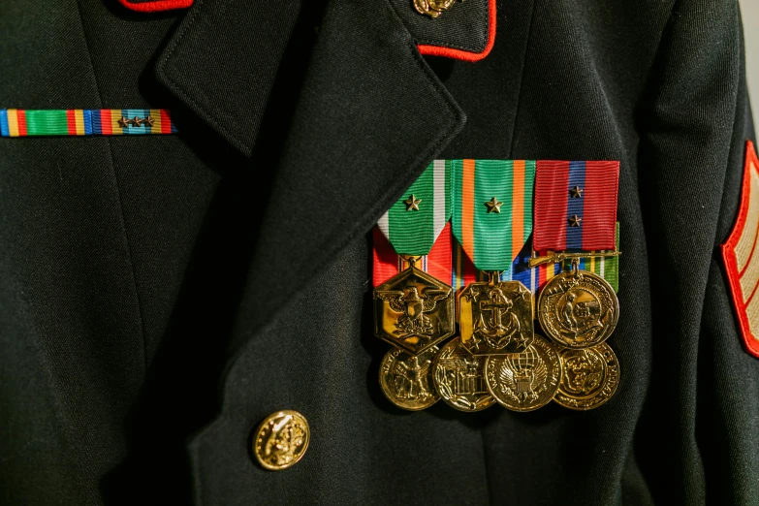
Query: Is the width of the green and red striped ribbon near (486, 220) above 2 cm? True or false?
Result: true
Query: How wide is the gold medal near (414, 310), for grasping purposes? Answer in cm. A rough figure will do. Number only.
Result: 3
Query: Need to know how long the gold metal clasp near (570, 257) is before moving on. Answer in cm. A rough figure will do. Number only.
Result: 4
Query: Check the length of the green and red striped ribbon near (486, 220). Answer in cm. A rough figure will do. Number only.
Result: 5
